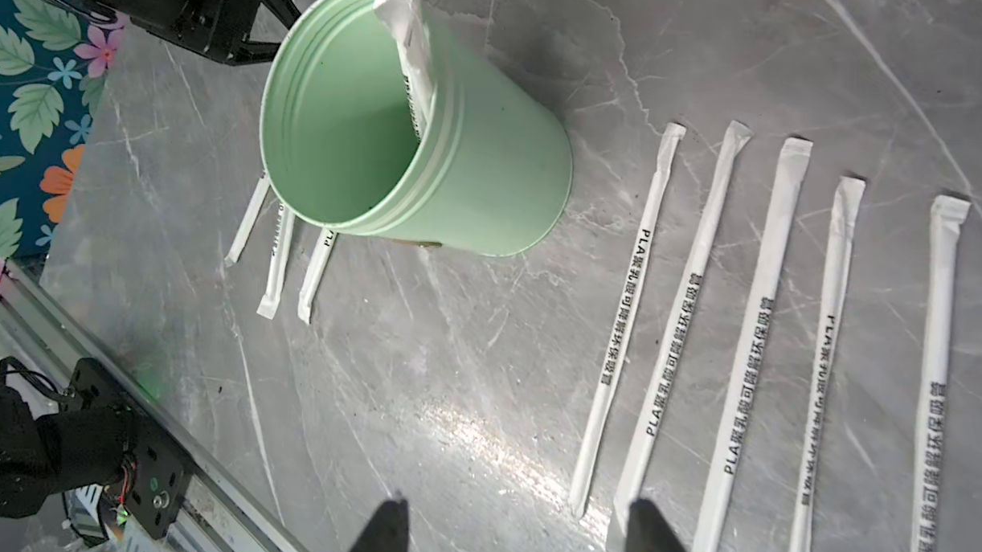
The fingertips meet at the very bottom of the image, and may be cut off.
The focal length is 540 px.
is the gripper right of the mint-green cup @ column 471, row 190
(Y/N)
Y
